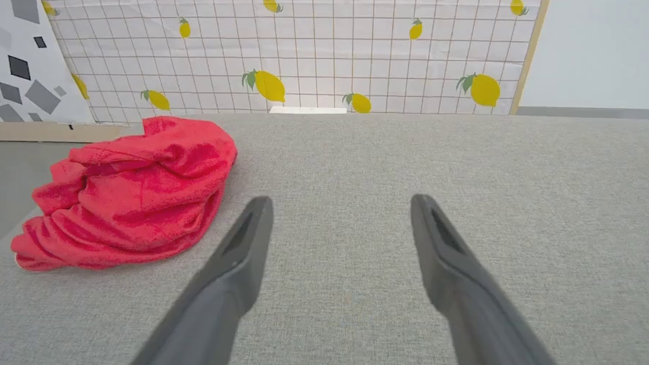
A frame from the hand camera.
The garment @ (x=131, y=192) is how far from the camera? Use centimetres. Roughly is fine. 27 centimeters
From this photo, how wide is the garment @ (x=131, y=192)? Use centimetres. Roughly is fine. 11 centimeters
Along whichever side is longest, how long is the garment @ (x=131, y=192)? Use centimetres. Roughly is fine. 19 centimeters
